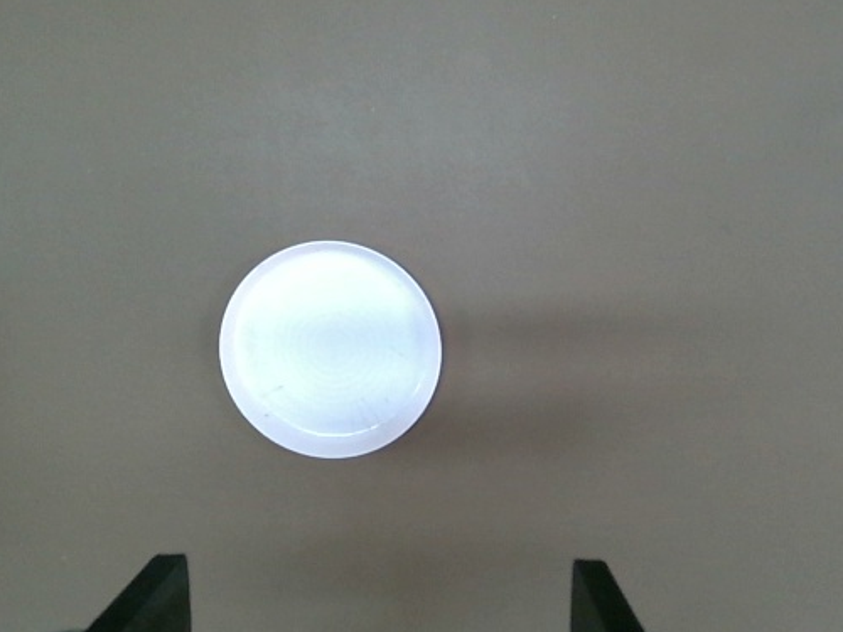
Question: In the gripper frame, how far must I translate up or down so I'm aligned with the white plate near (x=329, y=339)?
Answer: 12 millimetres up

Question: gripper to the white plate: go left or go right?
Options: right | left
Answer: left

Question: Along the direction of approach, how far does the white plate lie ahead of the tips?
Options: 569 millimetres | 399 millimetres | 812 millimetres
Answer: 399 millimetres

